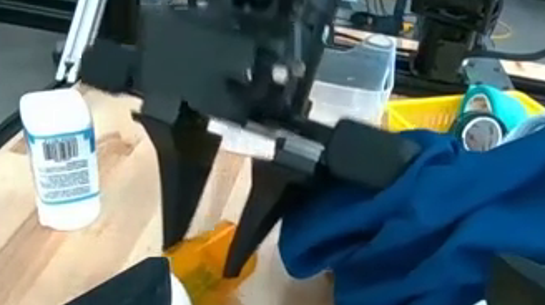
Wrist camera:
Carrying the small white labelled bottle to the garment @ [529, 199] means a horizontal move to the right in the frame.
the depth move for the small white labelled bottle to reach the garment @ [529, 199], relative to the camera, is closer
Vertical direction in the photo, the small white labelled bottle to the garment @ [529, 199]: down.
